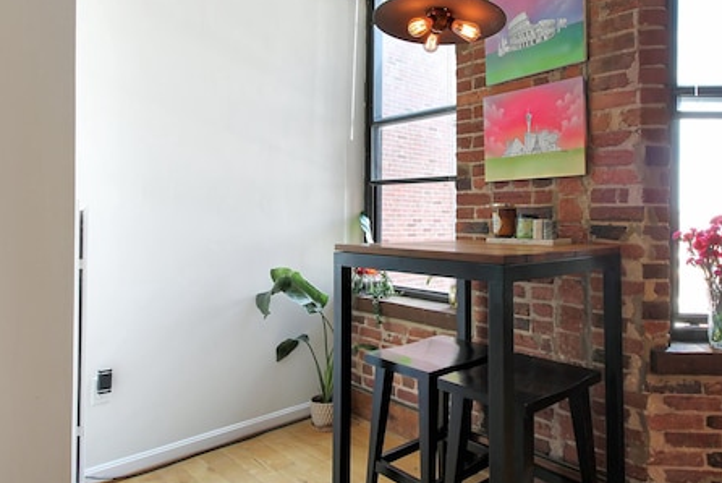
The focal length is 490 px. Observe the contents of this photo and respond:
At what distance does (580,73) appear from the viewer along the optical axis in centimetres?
198

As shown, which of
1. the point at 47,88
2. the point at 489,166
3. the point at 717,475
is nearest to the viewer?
the point at 47,88

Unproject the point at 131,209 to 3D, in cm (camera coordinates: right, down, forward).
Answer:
(-108, -16, 246)

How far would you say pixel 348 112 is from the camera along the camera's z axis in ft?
10.7

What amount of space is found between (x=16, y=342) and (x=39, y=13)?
94 cm

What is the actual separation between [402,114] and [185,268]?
1564 millimetres

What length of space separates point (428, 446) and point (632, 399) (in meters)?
0.84

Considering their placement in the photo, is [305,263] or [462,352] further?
[305,263]

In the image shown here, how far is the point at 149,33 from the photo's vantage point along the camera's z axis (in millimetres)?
2453

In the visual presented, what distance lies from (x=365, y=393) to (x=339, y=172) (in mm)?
1391

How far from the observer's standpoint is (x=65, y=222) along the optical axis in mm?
1565

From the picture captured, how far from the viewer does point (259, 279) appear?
2914 mm

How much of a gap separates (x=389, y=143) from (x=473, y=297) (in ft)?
4.19

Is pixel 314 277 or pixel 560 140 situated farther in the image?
pixel 314 277

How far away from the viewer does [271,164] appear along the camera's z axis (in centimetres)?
292

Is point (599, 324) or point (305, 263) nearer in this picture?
point (599, 324)

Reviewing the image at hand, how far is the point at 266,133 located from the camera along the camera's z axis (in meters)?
2.89

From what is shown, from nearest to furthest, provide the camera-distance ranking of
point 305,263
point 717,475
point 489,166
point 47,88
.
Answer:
point 47,88 → point 717,475 → point 489,166 → point 305,263

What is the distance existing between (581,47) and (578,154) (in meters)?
0.46

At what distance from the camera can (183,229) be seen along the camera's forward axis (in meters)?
2.63

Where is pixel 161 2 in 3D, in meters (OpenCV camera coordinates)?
(-0.98, -1.19, 2.48)

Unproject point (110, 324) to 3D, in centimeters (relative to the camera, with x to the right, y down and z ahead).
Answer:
(-115, 38, 245)

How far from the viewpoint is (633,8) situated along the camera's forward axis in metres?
1.79
